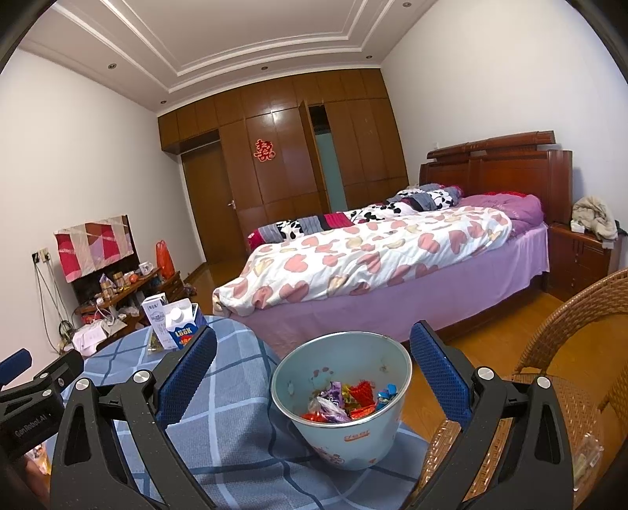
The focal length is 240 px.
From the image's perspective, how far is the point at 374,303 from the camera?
0.928 metres

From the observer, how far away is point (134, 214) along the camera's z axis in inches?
85.62

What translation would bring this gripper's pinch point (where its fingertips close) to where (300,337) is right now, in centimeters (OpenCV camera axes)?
(-4.4, 28.8, 81.2)

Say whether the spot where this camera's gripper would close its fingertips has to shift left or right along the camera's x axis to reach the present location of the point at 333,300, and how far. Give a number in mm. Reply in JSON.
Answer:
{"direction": "right", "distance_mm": 84}

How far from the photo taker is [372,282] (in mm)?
898

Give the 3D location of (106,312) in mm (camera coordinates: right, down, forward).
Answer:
(-1353, 366, 1150)

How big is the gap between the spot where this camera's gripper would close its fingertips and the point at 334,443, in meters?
0.267

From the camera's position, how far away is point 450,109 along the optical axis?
1.960m

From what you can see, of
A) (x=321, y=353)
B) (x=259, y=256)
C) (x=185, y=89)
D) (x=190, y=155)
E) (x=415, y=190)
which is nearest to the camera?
(x=321, y=353)

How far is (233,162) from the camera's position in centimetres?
319.8

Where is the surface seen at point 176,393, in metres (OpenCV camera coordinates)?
(-0.053, 0.054, 0.073)

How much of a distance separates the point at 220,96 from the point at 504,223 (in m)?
3.810

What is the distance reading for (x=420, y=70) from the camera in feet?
6.925

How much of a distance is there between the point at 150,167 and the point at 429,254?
11.272 feet

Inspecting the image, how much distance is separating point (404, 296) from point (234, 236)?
3.506 meters

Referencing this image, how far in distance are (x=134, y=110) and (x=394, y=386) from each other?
3.761 meters

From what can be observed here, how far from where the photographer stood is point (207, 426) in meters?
0.248

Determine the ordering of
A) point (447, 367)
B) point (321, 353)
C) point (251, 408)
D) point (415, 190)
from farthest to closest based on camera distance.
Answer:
point (415, 190) → point (321, 353) → point (251, 408) → point (447, 367)

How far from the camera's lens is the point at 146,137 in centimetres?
251.6

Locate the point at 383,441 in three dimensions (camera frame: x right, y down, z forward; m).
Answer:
(0.119, 0.303, 0.299)

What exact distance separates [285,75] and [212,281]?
128.18 inches

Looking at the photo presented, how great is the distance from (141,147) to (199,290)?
210.3 cm

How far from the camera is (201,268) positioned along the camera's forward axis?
12.626 feet

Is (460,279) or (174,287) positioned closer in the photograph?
(460,279)

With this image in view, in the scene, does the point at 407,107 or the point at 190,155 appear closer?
the point at 407,107

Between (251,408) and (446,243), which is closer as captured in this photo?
(251,408)

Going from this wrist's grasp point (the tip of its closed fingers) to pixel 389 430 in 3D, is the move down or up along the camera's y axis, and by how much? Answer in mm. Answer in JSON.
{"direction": "down", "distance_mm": 235}
